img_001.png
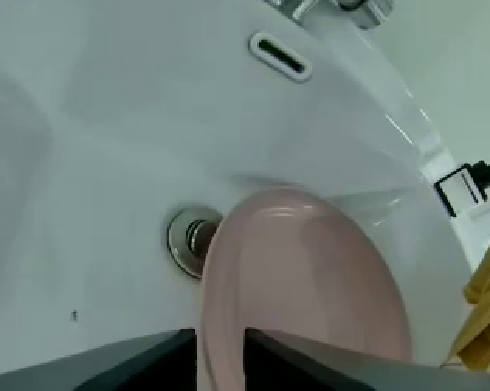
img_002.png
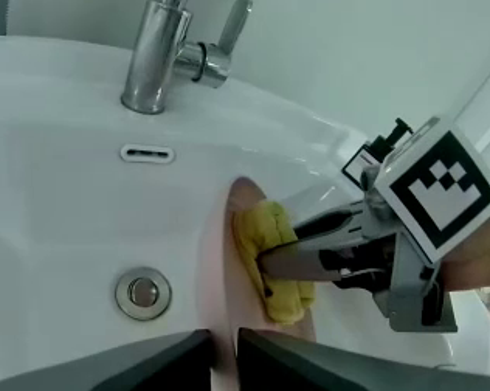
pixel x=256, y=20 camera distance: 0.346 m.
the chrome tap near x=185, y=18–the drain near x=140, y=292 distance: 0.281 m.
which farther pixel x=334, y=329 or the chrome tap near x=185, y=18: Pixel x=334, y=329.
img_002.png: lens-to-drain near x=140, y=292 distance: 0.231 m.
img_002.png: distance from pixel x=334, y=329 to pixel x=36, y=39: 0.530 m.
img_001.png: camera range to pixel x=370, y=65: 0.258 m.
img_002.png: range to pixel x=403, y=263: 0.138 m.
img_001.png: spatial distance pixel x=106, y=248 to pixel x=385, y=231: 0.344 m.
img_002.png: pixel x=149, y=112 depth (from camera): 0.227 m.
